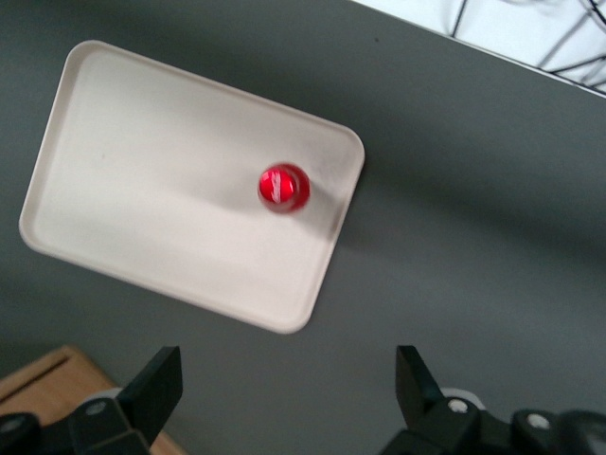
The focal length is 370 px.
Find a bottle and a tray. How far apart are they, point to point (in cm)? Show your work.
Bottle: pixel (282, 188), depth ≈ 29.5 cm
Tray: pixel (143, 180), depth ≈ 45.5 cm
Offset across the image ≈ 18.7 cm
Depth offset = 45.5 - 29.5 = 16.0 cm
Total distance = sqrt(offset across the image^2 + depth offset^2) = sqrt(18.7^2 + 16.0^2) = 24.6 cm
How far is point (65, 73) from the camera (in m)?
0.438
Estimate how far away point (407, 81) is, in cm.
45.7
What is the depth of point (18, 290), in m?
0.460
